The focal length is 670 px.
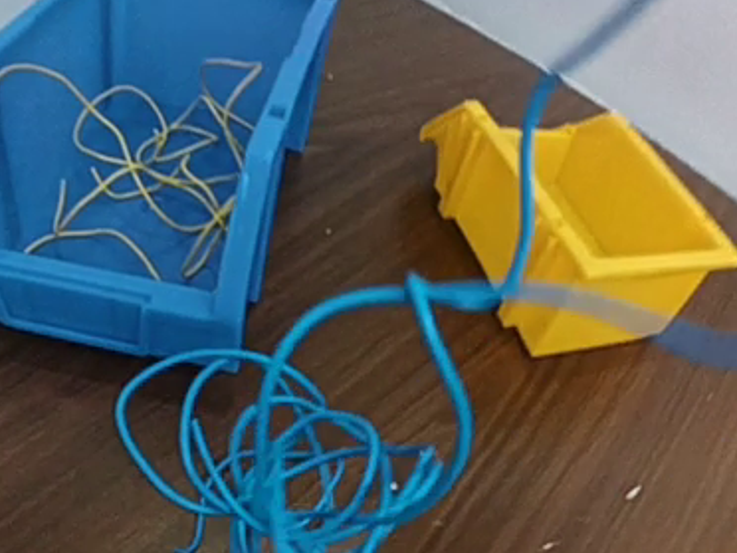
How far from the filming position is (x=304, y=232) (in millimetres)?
384

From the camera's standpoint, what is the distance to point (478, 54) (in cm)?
61.1

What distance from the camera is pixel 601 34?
2.045ft

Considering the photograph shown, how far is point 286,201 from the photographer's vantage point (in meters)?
0.401

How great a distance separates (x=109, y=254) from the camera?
0.337m

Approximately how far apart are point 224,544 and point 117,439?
6.7cm

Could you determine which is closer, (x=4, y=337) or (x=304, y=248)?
(x=4, y=337)

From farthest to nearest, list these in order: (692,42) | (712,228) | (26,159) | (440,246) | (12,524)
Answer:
(692,42)
(440,246)
(712,228)
(26,159)
(12,524)

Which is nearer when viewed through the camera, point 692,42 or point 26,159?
point 26,159

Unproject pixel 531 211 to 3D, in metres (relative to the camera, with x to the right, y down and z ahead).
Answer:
(0.082, -0.034, 0.329)

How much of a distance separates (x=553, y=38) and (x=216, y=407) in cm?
55.1

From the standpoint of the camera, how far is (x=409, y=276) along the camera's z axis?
1.227 feet

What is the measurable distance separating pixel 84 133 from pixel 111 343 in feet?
0.547

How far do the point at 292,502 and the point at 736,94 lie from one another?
0.548 m

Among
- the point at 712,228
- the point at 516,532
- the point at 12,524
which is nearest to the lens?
the point at 12,524

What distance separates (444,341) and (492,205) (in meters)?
0.083

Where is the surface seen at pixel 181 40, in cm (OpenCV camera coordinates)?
(-12.4, -15.4, 40.9)

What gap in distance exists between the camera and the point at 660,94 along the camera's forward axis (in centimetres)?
60.9

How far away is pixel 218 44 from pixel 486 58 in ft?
0.970

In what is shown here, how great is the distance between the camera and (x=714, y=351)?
392 mm

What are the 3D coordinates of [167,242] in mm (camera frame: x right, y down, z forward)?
(-109, -19, 350)

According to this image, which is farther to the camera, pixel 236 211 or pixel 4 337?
pixel 4 337

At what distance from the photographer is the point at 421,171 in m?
0.452
